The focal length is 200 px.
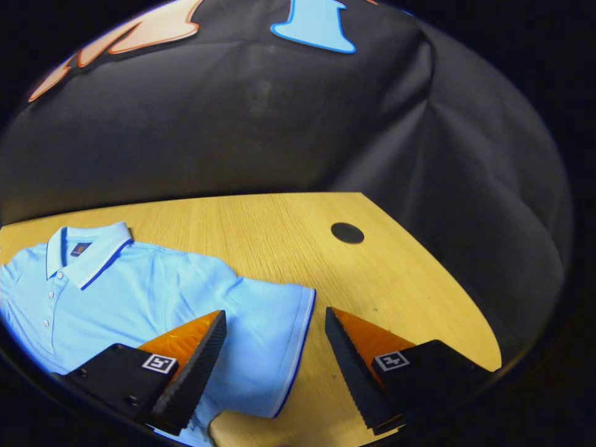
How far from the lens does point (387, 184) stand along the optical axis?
51.9cm

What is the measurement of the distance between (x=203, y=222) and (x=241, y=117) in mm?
186

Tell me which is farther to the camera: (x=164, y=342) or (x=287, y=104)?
(x=287, y=104)

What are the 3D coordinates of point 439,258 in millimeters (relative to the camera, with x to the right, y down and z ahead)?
(492, 129, 543)

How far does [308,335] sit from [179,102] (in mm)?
348

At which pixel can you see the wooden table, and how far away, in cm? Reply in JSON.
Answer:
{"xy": [376, 279], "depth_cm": 20.9}

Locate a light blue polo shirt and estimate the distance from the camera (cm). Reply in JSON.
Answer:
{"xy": [140, 298], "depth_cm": 12.6}

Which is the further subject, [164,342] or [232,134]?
[232,134]

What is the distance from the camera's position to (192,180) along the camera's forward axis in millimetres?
279

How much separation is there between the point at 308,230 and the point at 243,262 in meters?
0.106

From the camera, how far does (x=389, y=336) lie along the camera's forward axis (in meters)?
0.092

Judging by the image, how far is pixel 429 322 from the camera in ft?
0.527

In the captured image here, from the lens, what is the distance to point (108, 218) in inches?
7.84

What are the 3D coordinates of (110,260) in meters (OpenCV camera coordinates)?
(-0.204, 0.045, 0.141)

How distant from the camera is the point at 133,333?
3.75 inches

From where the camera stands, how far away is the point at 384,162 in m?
0.467

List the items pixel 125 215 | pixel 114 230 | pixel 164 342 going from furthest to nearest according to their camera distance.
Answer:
1. pixel 125 215
2. pixel 114 230
3. pixel 164 342

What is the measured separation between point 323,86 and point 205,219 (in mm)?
319

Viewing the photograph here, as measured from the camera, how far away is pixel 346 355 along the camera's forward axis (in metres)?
0.087
